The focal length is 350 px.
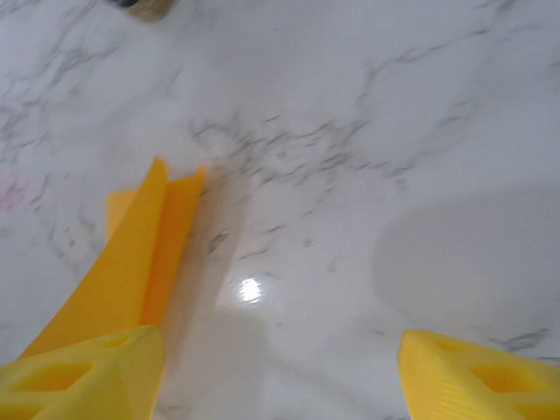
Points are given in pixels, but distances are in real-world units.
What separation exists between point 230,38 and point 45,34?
0.16 m

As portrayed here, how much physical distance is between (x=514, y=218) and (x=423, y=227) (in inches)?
1.16

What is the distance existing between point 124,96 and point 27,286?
157mm

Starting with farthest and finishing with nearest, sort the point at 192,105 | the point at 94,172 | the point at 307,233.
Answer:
1. the point at 94,172
2. the point at 192,105
3. the point at 307,233

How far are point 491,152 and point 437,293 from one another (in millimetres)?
55

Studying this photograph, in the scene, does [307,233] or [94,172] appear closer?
[307,233]

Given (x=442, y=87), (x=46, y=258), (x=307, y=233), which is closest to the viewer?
(x=442, y=87)

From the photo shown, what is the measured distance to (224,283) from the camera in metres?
0.17

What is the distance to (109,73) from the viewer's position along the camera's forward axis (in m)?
0.21

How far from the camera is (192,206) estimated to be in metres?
0.18

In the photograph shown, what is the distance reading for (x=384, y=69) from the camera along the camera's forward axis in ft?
0.45

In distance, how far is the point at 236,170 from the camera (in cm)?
16.7

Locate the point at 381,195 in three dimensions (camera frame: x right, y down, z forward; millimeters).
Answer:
(40, -7, 138)

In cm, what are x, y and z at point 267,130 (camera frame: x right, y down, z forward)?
(-0.6, -3.8, 16.0)

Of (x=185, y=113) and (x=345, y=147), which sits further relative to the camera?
(x=185, y=113)

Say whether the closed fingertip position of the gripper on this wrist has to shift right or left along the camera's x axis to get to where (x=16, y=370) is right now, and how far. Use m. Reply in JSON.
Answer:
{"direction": "left", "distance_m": 0.052}

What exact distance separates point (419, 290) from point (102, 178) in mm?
186

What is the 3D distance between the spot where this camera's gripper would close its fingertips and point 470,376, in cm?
4.6

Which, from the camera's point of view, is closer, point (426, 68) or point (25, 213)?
point (426, 68)

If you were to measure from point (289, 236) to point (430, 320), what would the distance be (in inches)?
2.59

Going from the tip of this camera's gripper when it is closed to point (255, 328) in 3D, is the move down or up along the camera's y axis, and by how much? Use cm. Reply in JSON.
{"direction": "down", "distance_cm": 1.9}

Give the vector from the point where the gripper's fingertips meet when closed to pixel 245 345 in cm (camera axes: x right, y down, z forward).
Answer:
(-1.7, 2.8, 7.2)

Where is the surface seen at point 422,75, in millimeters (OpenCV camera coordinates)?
(54, -52, 131)

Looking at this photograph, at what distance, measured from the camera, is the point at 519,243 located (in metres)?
0.12

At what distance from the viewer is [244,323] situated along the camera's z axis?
0.17 meters

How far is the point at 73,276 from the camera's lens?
222 mm

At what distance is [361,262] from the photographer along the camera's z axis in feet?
0.46
